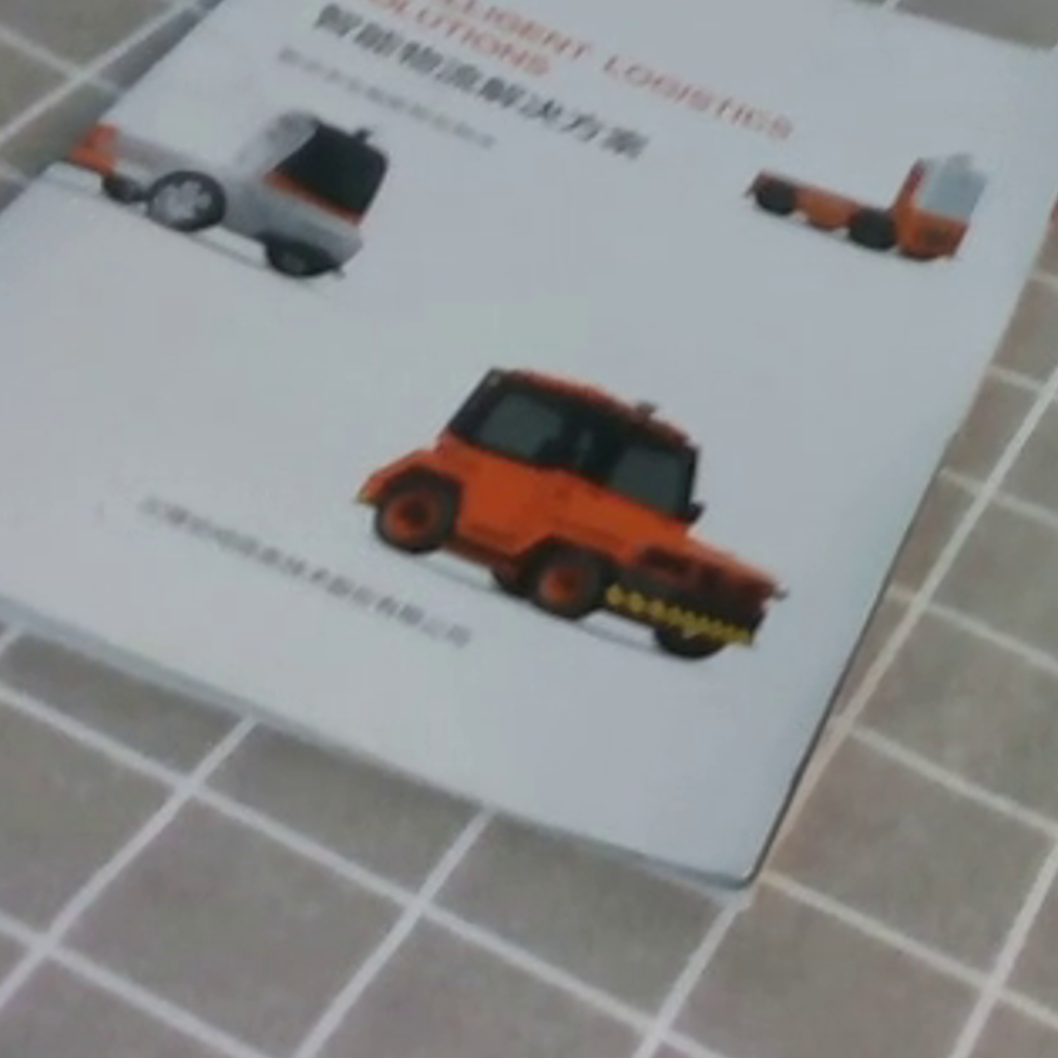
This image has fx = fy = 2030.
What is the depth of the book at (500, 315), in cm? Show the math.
Real size ≈ 21.5 cm
Endpoints: (74, 145), (928, 486)
Size in pixels = √((928 - 74)² + (486 - 145)²) = 920 px
Distance = focal length · real size / size in pixels = 2030 · 21.5 / 920 = 47.4 cm
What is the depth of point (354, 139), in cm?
49.7
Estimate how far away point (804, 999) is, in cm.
36.9
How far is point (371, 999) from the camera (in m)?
0.357
